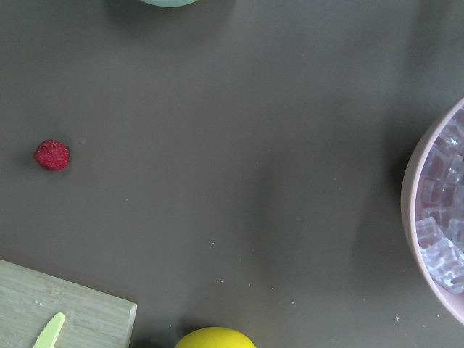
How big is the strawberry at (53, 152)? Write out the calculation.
True span ~ 3.0 cm
Edge pixels: (46, 169), (59, 141)
Apparent span = sqrt((59 - 46)**2 + (169 - 141)**2) = 31 px
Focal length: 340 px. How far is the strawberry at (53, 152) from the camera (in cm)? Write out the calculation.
Distance from the camera = focal length * true span / apparent span = 340 * 3.0 / 31 = 32.9 cm
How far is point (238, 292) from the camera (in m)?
0.341
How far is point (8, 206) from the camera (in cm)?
37.0
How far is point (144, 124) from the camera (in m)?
0.343
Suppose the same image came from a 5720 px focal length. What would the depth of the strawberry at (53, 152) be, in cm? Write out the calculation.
Distance from the camera = focal length * true span / apparent span = 5720 * 3.0 / 31 = 553.5 cm
